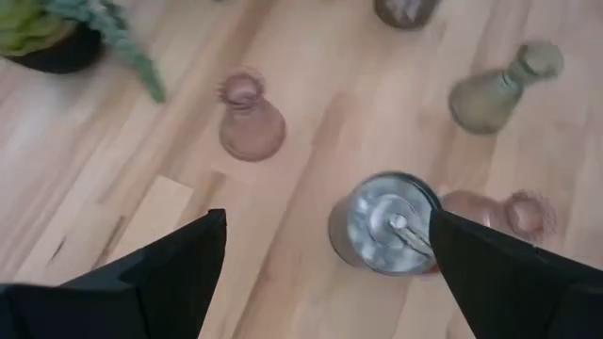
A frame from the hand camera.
Q: For the potted plant at (x=53, y=29) to be deleted by the crop, which half of the frame should be trimmed off, right or left?
A: left
Q: If you swept your gaze across the photo from one side edge to the other, which edge, right or left, should you start from to reach the potted plant at (x=53, y=29) as early as possible?
A: left
